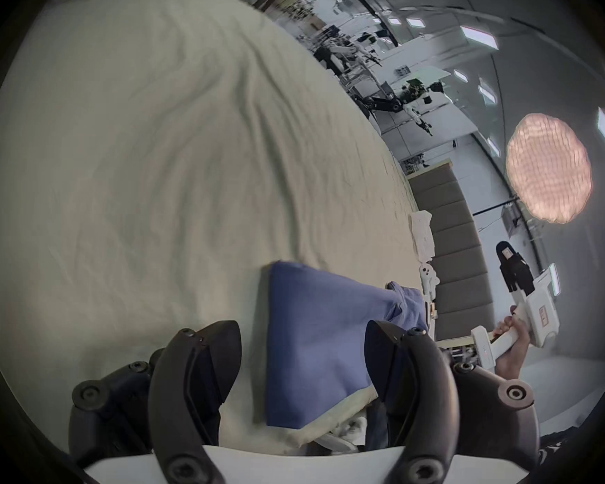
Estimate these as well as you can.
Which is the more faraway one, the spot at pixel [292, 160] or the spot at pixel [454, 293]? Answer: the spot at pixel [454, 293]
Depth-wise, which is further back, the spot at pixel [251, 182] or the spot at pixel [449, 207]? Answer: the spot at pixel [449, 207]
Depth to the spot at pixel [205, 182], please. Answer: approximately 13.6 centimetres
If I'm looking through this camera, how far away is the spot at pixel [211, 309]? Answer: approximately 11.6 centimetres
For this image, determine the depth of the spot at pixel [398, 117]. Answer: approximately 295.1 centimetres
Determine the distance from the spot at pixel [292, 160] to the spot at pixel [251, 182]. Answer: approximately 8.4 centimetres
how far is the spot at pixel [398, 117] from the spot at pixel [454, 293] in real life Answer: approximately 354.1 centimetres
